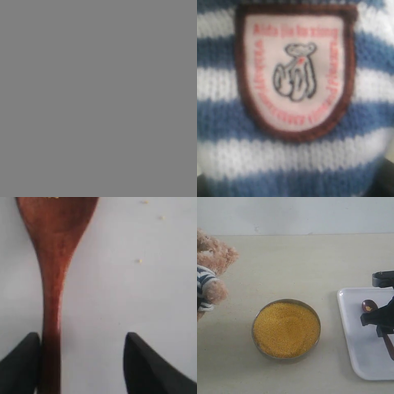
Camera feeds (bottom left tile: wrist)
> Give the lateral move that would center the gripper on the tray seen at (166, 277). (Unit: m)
Right 0.048 meters.
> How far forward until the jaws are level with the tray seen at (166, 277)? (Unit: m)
0.033 meters.
